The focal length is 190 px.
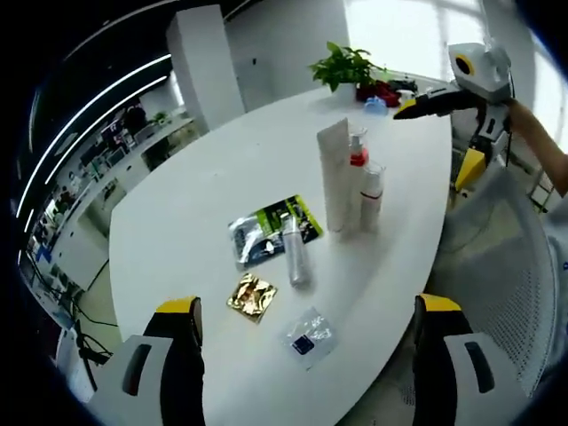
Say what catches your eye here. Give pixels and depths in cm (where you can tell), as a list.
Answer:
- dark square [304, 343]: 20.3 cm
- potted plant [344, 67]: 72.5 cm
- gold sachet [252, 295]: 26.0 cm
- red collar [358, 160]: 23.2 cm
- small white bottle [371, 195]: 24.3 cm
- clear bottle [295, 253]

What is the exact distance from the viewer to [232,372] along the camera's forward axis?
0.587ft

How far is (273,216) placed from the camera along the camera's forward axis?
1.186 ft

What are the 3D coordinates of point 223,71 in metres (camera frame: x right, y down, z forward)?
(-1.114, -2.075, 1.869)

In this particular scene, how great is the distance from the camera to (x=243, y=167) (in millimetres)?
528

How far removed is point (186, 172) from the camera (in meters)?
0.603

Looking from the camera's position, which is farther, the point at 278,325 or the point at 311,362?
the point at 278,325

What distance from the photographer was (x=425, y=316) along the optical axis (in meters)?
0.071

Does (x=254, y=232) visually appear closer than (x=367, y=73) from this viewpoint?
Yes

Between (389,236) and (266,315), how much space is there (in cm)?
22.9

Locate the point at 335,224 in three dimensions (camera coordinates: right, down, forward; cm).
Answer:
(4.8, 0.9, 26.7)

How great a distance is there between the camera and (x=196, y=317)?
0.080 metres

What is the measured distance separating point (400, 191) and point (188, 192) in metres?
0.575

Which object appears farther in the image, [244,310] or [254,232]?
[254,232]

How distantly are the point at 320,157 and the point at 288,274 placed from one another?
17.8 centimetres

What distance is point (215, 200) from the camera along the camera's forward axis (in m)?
0.440

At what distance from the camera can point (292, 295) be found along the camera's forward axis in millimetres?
252

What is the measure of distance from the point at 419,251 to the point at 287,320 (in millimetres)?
229
